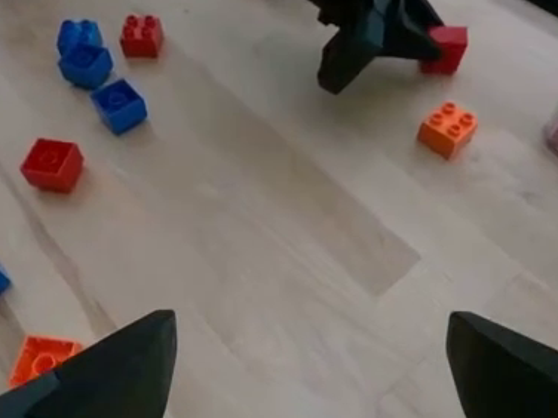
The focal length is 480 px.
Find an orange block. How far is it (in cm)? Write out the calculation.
Location: (447, 129)
Edges: (433, 150), (461, 108)
Apparent size = √((461 - 433)² + (150 - 108)²) = 50 px
Actual size ≈ 4.0 cm
Distance = focal length · actual size / apparent size = 480 · 4.0 / 50 = 38.4 cm
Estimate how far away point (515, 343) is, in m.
0.086
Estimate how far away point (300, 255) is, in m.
0.334
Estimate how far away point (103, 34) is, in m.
0.460
